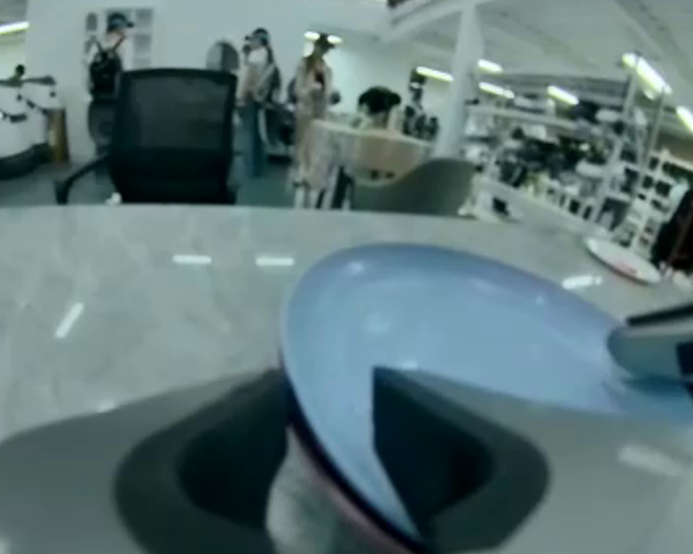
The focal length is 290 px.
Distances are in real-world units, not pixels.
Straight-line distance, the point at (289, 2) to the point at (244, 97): 1.46 m.
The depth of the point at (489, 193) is 2.95 m.
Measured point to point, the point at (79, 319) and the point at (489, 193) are 3.42 m apart.
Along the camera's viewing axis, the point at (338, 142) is 1.49 m out.
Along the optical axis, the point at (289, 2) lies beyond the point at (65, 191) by 1.94 m.
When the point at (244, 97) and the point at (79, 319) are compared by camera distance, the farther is the point at (244, 97).
